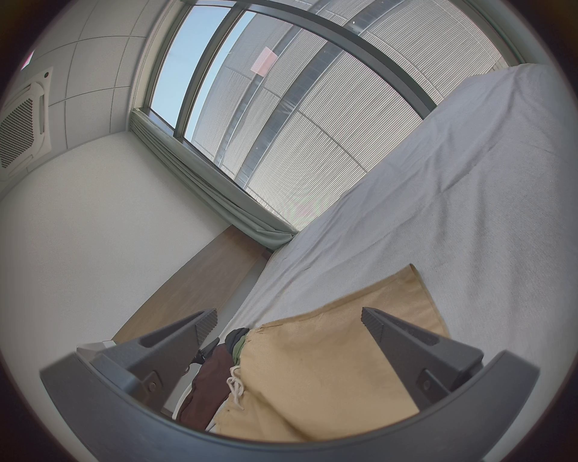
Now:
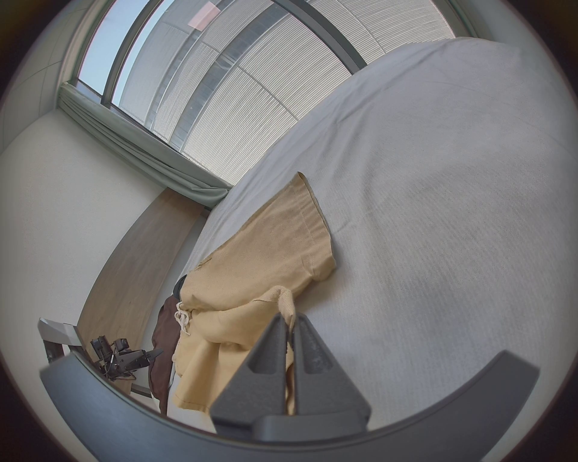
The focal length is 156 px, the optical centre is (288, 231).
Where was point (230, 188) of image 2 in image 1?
[295, 233]
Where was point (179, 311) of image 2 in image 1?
[233, 377]
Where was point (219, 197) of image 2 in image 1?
[282, 241]
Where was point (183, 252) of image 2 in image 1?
[239, 292]
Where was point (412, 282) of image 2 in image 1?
out of view
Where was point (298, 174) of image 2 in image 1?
[410, 267]
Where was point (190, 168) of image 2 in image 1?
[257, 210]
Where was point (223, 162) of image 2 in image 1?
[289, 207]
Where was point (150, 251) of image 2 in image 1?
[207, 285]
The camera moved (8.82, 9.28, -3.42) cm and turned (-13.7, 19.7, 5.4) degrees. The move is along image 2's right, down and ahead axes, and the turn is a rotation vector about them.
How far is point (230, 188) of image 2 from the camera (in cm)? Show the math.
Same point in image 1: (295, 233)
Lens distortion: small
Corrected for the turn = (295, 233) rotated by (13.7, -19.7, -5.4) degrees = (237, 196)
Disparity in y = 196 - 188 = 8 px, too small to triangulate
Depth by eye: about 123.6 cm
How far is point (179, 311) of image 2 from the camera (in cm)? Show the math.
Same point in image 1: (233, 377)
Lens distortion: too large to triangulate
Depth by eye: about 33.7 cm
